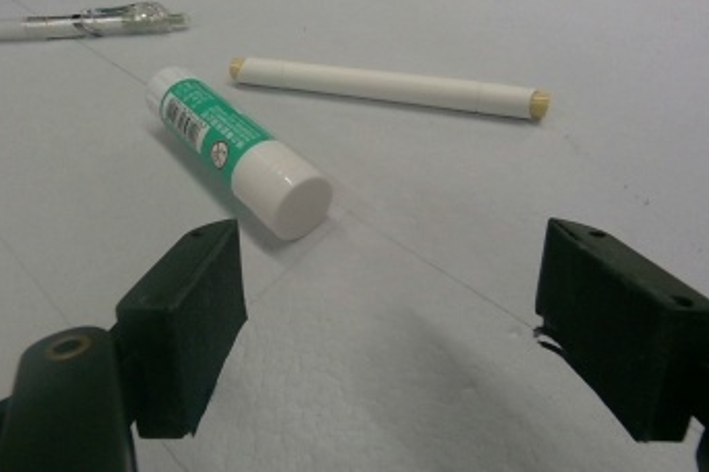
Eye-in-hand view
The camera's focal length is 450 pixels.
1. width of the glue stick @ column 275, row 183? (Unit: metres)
0.022 metres
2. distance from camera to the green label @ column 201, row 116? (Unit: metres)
0.169 metres
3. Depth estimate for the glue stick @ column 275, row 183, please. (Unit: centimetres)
14.6 centimetres
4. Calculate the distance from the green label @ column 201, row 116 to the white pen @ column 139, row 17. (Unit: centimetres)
13.5 centimetres
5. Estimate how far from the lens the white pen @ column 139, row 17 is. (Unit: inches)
10.1 inches
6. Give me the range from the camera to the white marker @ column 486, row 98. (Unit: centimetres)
19.0 centimetres
